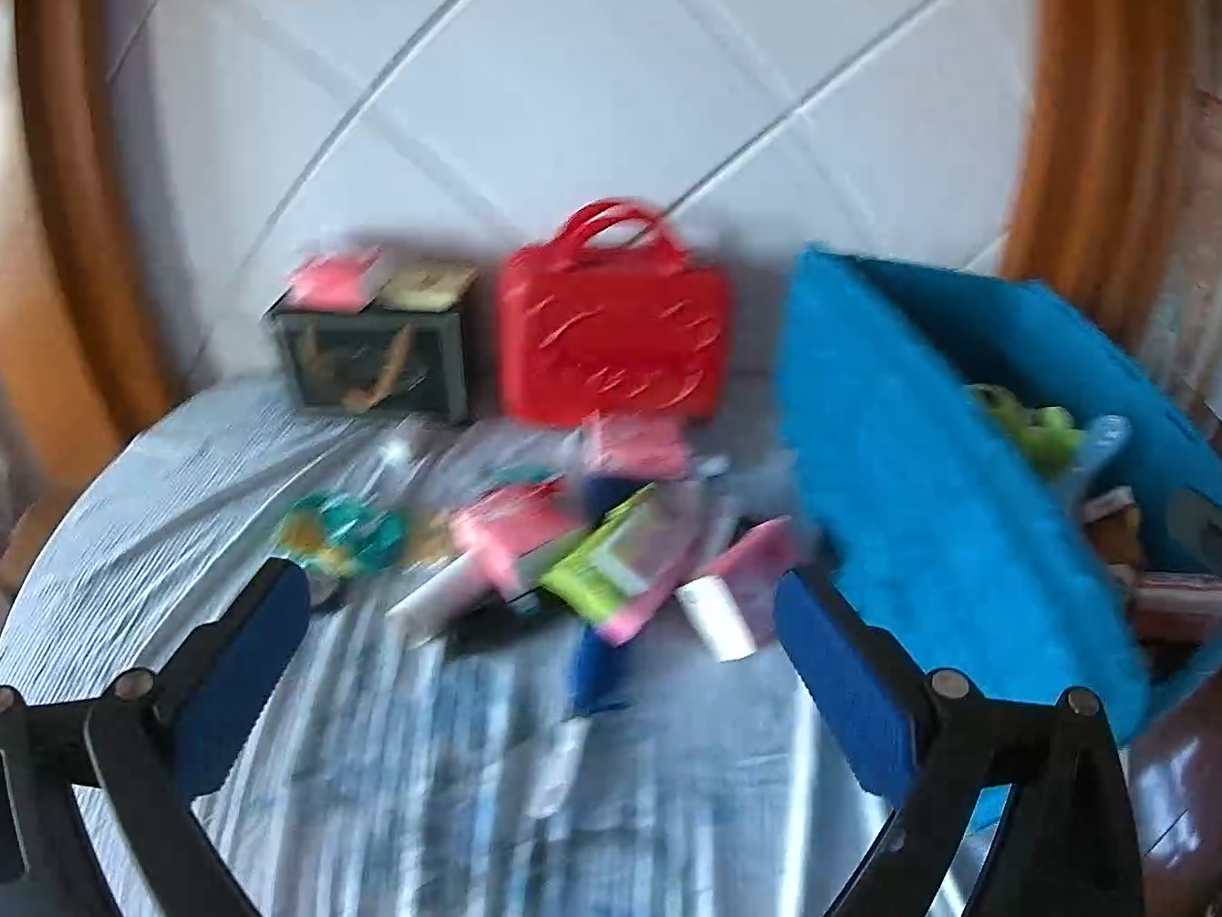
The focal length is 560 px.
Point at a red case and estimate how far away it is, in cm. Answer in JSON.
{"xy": [611, 342], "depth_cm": 69.4}
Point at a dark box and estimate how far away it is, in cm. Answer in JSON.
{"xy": [374, 356], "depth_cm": 73.0}
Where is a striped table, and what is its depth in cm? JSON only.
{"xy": [374, 773], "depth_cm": 39.3}
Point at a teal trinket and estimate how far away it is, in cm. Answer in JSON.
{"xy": [343, 529], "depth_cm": 59.3}
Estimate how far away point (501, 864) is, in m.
0.33
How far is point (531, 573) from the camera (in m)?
0.53
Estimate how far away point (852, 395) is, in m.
0.48
